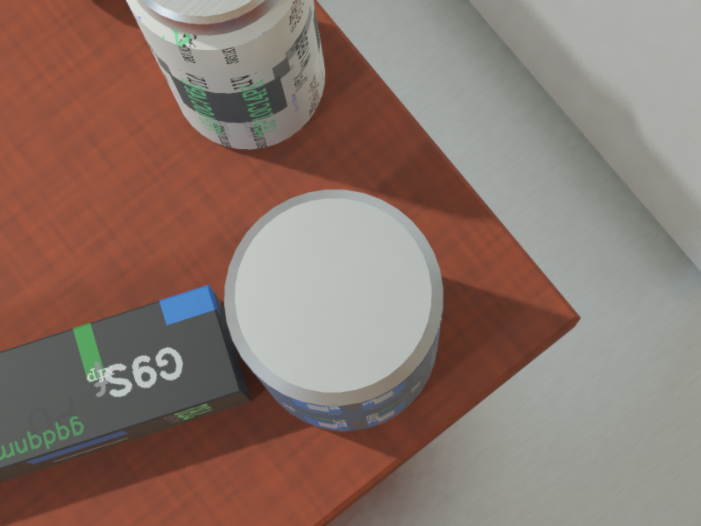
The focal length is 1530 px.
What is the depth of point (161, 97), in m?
0.643
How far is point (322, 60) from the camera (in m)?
0.619
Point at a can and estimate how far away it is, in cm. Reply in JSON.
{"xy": [336, 308], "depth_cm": 51.2}
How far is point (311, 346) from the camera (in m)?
0.509
